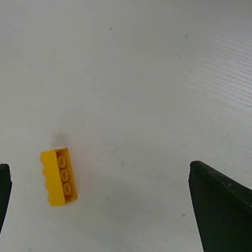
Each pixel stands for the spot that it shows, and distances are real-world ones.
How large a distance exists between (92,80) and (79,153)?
0.289 ft

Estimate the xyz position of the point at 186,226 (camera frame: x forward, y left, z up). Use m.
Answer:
(0.333, -0.065, -0.107)

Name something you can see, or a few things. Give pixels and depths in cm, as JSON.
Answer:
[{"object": "yellow brick", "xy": [59, 176], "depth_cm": 34.4}]

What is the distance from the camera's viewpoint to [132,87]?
35.0cm

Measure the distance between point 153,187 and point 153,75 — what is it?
12.2 centimetres

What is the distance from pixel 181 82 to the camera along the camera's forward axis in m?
0.334

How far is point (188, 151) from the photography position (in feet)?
1.090

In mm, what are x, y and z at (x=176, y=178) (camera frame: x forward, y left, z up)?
(336, -54, -56)

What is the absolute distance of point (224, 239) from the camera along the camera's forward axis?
105mm

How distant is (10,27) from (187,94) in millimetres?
244

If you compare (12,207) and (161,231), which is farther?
(12,207)

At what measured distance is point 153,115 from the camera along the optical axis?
34.3cm

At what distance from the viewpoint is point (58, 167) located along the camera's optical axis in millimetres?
345

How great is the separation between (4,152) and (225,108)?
0.278 meters

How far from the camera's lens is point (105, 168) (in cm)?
36.0

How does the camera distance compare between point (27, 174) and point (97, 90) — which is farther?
point (27, 174)

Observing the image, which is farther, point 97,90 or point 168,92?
point 97,90

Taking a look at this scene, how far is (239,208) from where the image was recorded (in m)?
0.092
